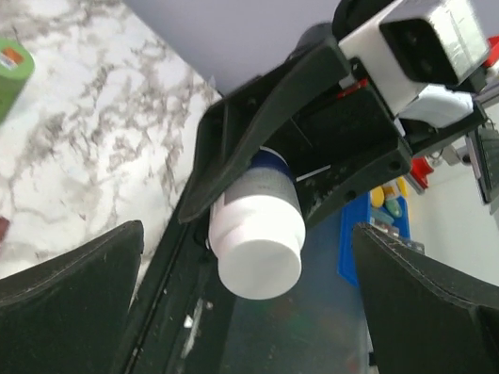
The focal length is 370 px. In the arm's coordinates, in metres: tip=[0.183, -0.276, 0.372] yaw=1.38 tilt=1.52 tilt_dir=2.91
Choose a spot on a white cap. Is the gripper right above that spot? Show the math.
White cap: pixel (259, 256)
Going straight down, the gripper lands at: (0, 355)
Offset right in the picture ≈ 0.021 m
Offset up in the picture ≈ -0.001 m
Picture right, in the arm's axes = (cos(yaw), sin(yaw)) = (cos(1.38), sin(1.38)) = (0.190, 0.982)
Picture up, in the arm's axes = (-sin(yaw), cos(yaw)) = (-0.982, 0.190)
Move = offset right · picture right + offset up · picture up = 0.021 · (0.190, 0.982) + (-0.001) · (-0.982, 0.190) = (0.005, 0.020) m
Goal = tip + move = (0.183, -0.276) + (0.005, 0.020) = (0.188, -0.256) m
Length of the move = √(0.005² + 0.020²) = 0.021 m
Lined up (within 0.02 m)? 0.021 ≥ 0.02, so no
